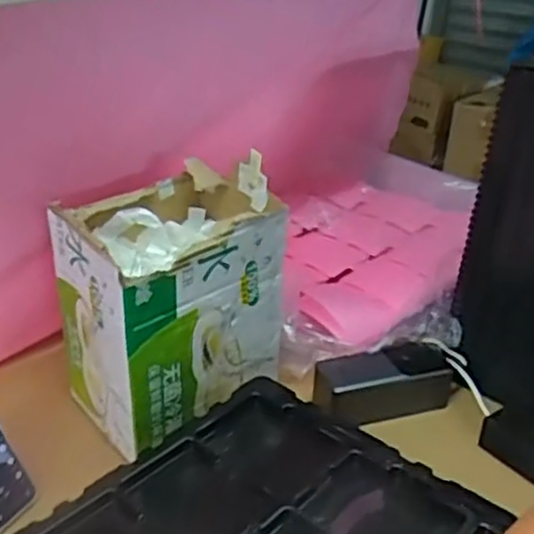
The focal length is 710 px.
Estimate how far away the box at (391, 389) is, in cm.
72.4
